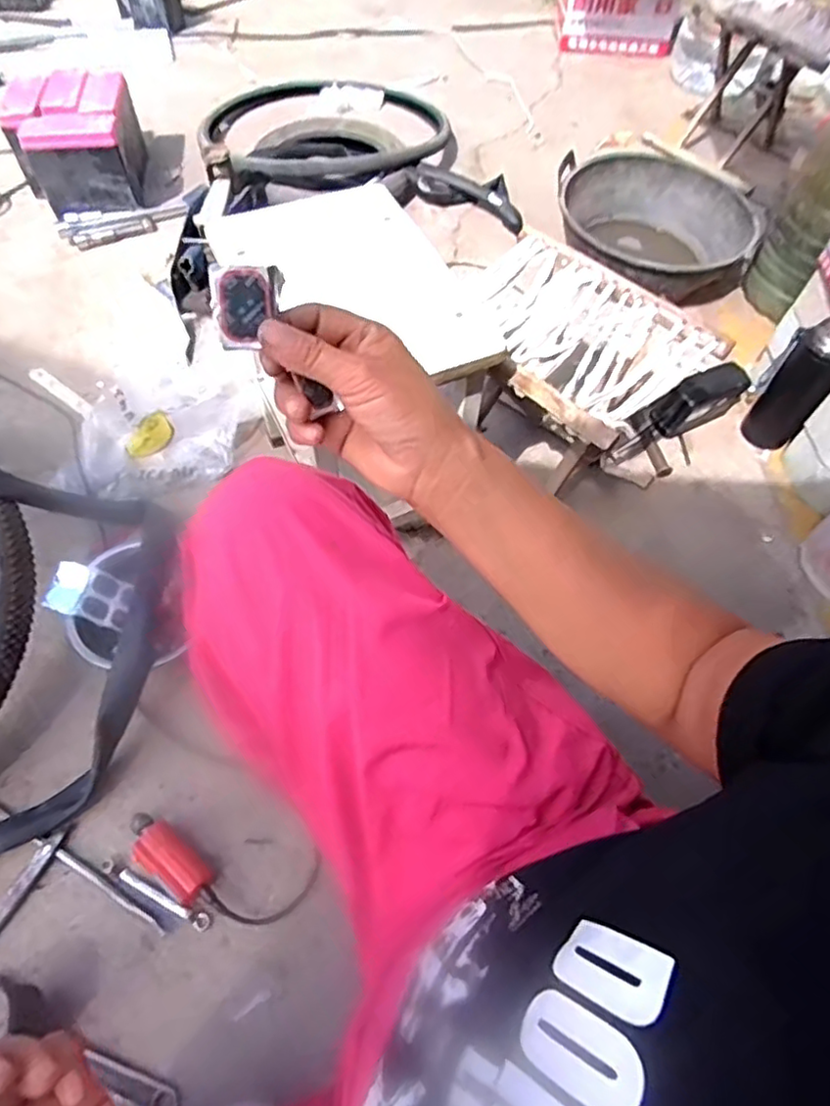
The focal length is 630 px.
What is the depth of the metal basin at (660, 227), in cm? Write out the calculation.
Edges: (560, 164), (746, 269)
Actual size ~ 42.7 cm
Size in the image = sqrt((746 - 560)**2 + (269 - 164)**2) = 214 px
Depth = focal length * actual size / size in the image = 630 * 42.7 / 214 = 125.7 cm
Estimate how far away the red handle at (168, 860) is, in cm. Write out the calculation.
Edges: (133, 819), (209, 888)
Actual size ~ 11.5 cm
Size in the image = sqrt((209 - 133)**2 + (888 - 819)**2) = 103 px
Depth = focal length * actual size / size in the image = 630 * 11.5 / 103 = 70.3 cm
